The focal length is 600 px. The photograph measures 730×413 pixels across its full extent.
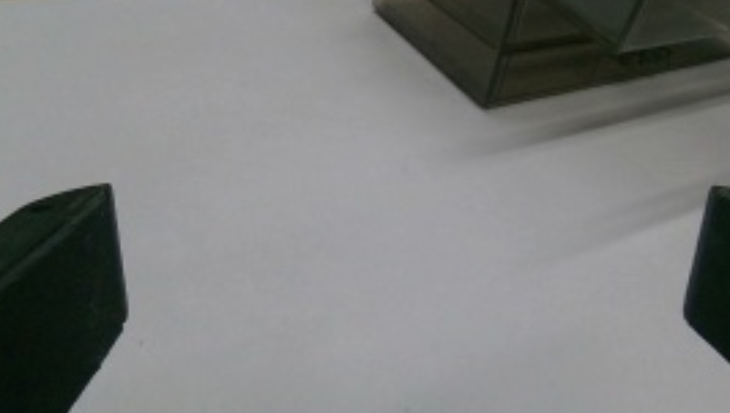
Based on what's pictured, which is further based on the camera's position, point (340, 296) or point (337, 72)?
point (337, 72)

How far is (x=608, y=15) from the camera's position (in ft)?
0.818

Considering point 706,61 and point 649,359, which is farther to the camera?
point 706,61

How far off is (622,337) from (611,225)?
0.213 ft

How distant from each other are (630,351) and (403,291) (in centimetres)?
8.6

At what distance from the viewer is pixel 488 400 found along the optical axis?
0.642ft

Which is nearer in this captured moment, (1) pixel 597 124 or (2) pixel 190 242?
(2) pixel 190 242

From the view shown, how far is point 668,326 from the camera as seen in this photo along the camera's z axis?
22.9 cm

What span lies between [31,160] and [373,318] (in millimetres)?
164

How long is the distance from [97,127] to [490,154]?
0.191 m

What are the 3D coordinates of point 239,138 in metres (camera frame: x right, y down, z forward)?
(-0.060, -0.033, 0.285)

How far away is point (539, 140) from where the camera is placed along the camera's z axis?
314 millimetres

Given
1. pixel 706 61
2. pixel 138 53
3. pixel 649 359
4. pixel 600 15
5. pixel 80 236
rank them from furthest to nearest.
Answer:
pixel 706 61 > pixel 138 53 > pixel 600 15 > pixel 649 359 > pixel 80 236

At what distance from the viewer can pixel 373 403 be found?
19.0 centimetres

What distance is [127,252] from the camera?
223 millimetres

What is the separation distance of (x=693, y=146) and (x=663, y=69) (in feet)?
0.283

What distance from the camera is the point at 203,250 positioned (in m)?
0.229

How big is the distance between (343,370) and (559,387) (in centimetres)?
7.4

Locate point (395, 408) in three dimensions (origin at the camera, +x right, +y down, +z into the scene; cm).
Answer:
(1.0, 6.4, 18.9)

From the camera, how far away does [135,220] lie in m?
0.236

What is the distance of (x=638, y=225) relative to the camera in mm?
273

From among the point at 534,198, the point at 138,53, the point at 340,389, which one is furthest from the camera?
the point at 138,53

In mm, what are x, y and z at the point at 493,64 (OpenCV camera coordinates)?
(68, -75, 314)
